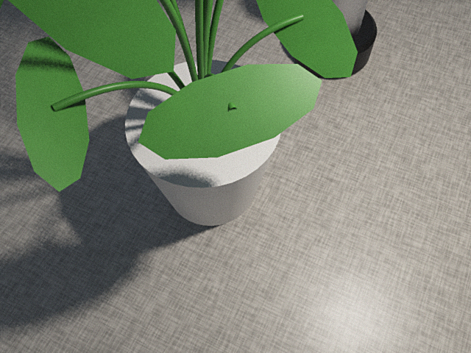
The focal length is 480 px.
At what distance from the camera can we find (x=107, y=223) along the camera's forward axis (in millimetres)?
383

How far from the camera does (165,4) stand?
0.697ft

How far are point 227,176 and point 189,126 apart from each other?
87mm

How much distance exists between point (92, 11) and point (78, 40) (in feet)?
0.04

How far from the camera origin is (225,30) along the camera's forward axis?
48.5 centimetres

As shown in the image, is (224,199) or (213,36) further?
(224,199)

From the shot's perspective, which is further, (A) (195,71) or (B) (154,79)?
(B) (154,79)

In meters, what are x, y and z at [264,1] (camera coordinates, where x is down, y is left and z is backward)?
(-0.101, -0.017, -0.277)

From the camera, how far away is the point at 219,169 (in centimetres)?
29.8

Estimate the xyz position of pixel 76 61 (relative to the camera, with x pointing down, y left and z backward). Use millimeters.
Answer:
(-112, 155, -468)

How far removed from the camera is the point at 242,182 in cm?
30.2

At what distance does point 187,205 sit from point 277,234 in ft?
0.27

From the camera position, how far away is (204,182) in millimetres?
293

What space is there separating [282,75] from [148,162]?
0.12 meters

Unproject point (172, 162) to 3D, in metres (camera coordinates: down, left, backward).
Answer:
(-0.009, 0.039, -0.300)

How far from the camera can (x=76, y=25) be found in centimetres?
15.7

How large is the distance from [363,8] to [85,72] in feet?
0.86

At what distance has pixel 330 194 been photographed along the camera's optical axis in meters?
0.39

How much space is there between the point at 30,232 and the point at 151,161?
0.14 m

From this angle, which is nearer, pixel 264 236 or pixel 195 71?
pixel 195 71

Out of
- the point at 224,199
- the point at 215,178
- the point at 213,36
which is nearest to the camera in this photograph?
the point at 213,36

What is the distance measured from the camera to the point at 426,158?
1.339ft

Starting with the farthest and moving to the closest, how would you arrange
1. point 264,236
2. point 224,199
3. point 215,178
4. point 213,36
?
1. point 264,236
2. point 224,199
3. point 215,178
4. point 213,36
